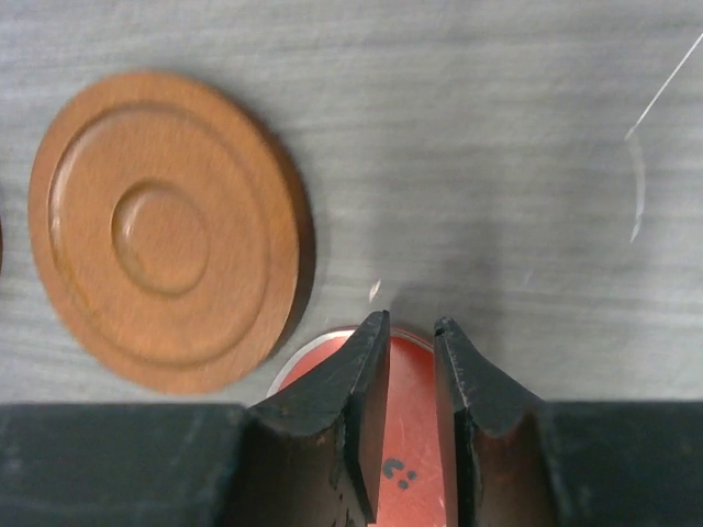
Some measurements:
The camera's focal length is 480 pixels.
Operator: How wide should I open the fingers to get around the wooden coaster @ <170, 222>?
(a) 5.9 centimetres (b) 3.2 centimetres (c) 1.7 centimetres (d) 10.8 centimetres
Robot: (d) 10.8 centimetres
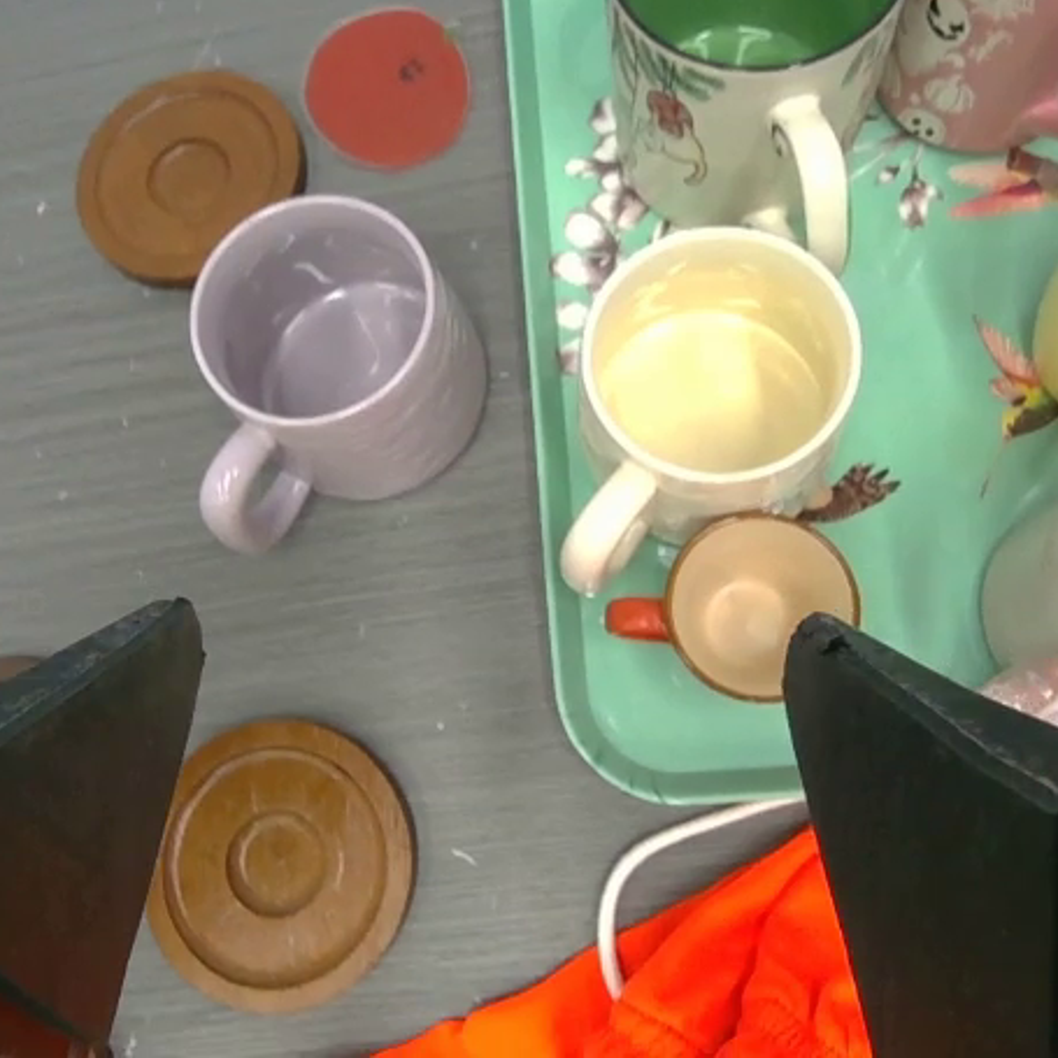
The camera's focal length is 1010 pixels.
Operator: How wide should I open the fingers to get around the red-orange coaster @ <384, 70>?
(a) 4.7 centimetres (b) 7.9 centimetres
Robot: (b) 7.9 centimetres
